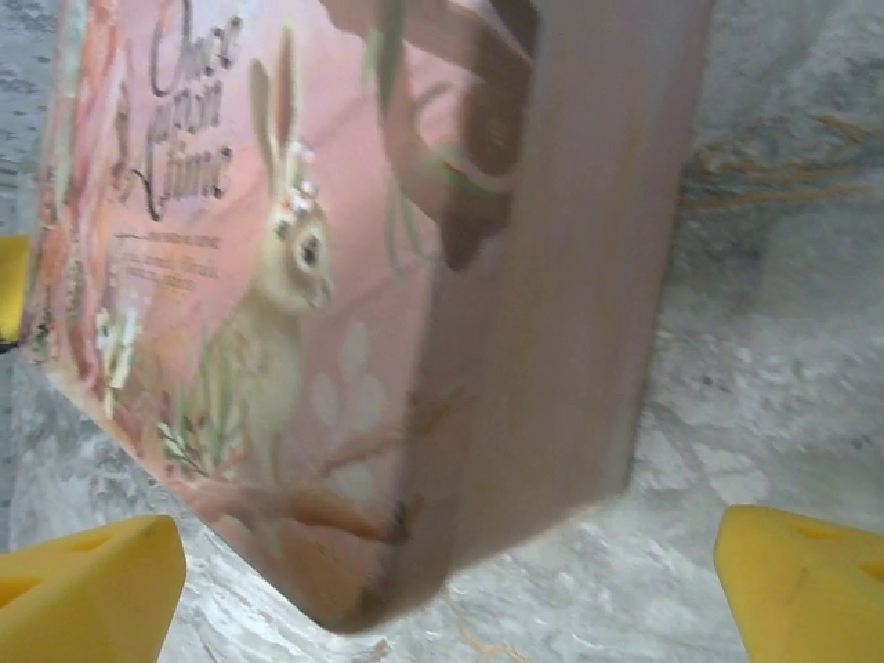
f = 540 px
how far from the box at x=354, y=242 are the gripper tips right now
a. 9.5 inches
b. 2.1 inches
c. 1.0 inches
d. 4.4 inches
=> b
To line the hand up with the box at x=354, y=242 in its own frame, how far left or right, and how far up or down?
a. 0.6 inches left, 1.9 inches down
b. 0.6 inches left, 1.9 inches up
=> b
